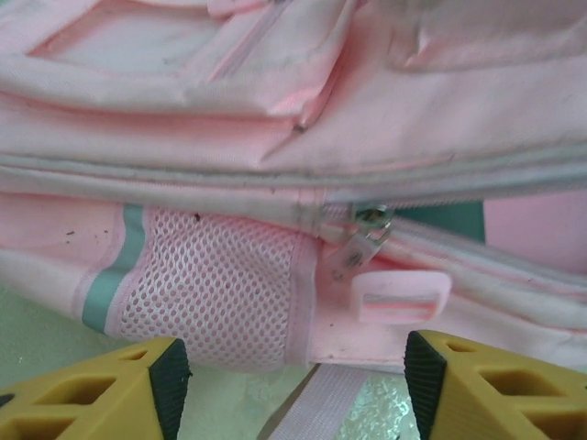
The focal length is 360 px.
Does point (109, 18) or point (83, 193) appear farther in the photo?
point (109, 18)

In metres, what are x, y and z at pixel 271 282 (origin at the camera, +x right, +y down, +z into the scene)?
(-0.007, 0.025, 0.138)

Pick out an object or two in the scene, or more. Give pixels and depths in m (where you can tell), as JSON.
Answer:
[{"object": "pink plastic buckle", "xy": [401, 295], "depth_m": 0.135}, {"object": "pink strap", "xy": [321, 403], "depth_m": 0.194}, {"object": "mesh side pocket", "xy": [211, 284]}]

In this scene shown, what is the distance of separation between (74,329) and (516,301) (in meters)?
0.216

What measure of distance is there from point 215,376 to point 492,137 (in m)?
0.170

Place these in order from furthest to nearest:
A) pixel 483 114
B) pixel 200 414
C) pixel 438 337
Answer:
pixel 200 414
pixel 483 114
pixel 438 337

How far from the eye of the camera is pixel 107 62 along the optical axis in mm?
166

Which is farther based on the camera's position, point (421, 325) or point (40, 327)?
point (40, 327)

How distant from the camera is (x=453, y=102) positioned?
0.362 ft

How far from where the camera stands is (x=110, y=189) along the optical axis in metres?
0.139

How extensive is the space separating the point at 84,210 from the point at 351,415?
0.555ft

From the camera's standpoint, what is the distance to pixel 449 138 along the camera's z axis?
0.106 m

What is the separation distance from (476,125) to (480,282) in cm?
7.0

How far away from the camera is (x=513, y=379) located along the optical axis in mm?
72

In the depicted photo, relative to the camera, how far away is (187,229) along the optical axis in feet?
0.457

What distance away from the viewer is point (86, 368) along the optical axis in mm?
73

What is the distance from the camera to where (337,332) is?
14.4 cm

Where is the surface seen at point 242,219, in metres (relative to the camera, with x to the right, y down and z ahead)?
(-0.018, 0.001, 0.138)
